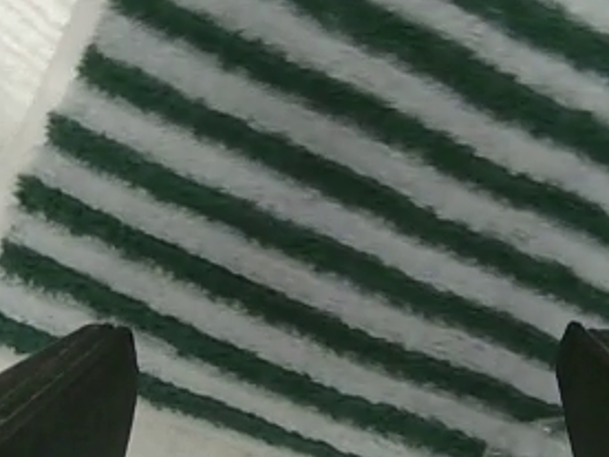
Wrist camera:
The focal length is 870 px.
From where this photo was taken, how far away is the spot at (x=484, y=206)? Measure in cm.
Approximately 21.1 cm.
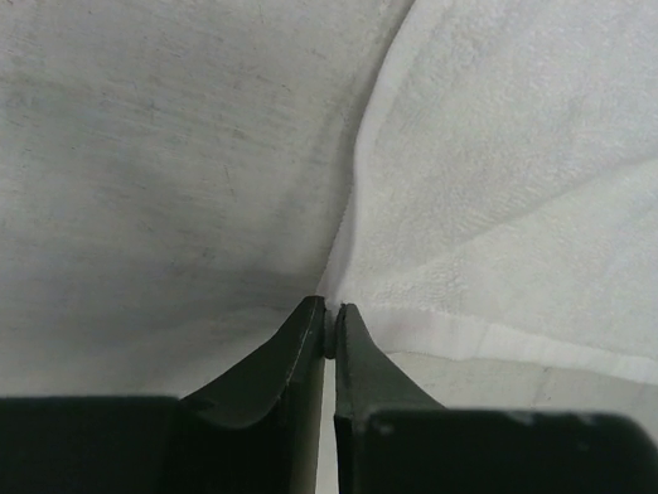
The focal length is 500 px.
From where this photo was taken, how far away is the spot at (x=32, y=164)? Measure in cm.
Approximately 11.1 cm.
